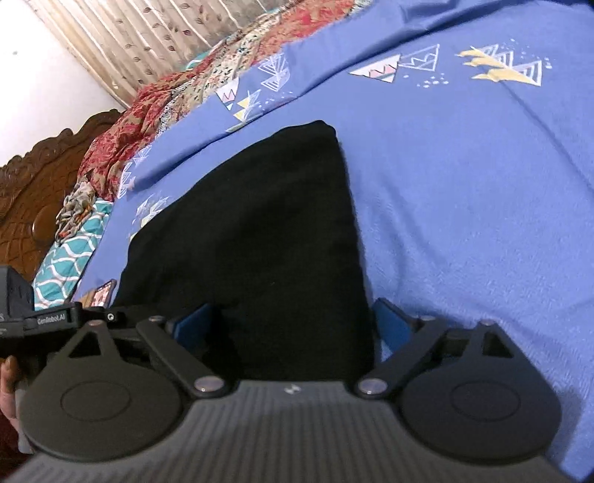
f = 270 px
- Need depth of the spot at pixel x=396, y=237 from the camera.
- Roughly 15.2cm from the viewpoint.
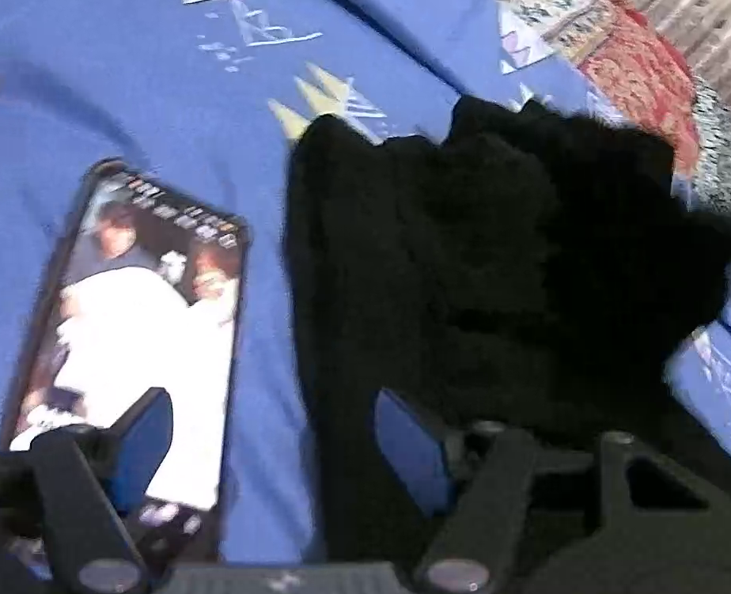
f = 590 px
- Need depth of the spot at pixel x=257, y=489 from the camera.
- Roughly 20.0cm from the viewpoint.
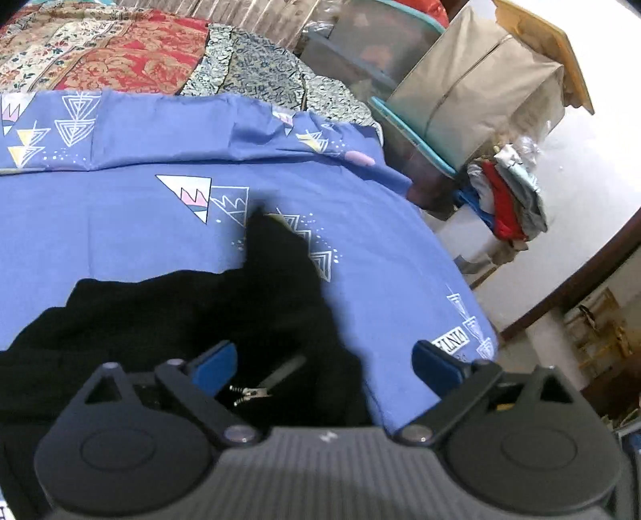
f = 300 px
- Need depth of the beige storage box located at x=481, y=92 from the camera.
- Roughly 56.7cm from the viewpoint.
